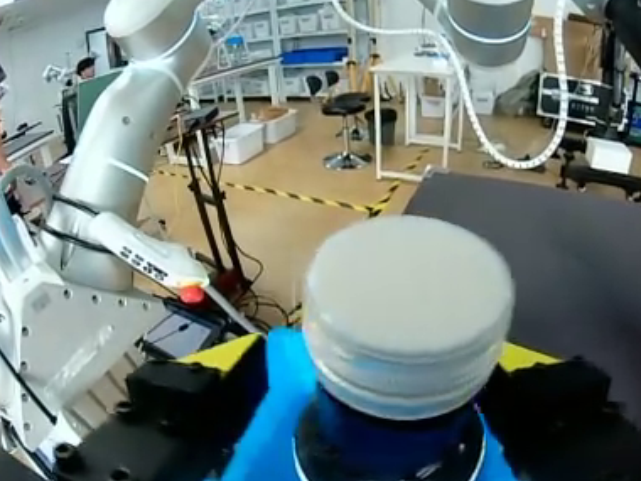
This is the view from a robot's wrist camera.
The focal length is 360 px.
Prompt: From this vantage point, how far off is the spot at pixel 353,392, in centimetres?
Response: 6.2 centimetres

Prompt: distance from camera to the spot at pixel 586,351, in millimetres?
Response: 243 millimetres

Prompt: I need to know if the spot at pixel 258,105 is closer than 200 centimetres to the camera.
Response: No

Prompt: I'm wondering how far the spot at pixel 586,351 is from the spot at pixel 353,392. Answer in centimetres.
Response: 29.8 centimetres

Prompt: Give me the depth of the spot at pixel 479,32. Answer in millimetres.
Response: 306 millimetres

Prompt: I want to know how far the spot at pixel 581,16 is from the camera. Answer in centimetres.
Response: 239.6 centimetres

